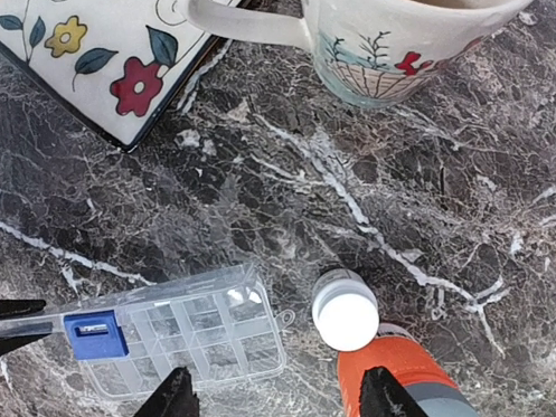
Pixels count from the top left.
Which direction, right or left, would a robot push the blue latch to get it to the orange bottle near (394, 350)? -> right
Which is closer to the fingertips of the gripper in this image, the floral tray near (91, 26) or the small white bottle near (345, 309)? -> the small white bottle
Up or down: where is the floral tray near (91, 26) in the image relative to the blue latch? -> up
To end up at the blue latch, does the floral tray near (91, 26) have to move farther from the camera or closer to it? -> closer
